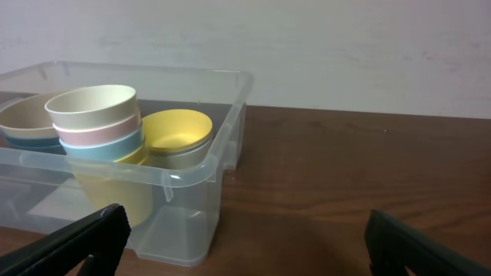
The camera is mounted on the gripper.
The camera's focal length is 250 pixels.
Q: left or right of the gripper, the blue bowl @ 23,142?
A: left
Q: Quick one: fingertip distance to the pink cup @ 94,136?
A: 17.4cm
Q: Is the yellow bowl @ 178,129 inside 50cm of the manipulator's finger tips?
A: yes
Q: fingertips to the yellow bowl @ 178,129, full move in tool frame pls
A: 11.4cm to the left, then 9.4cm down, then 32.2cm forward
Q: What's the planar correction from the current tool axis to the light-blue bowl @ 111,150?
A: 11.9cm to the left, then 3.2cm down
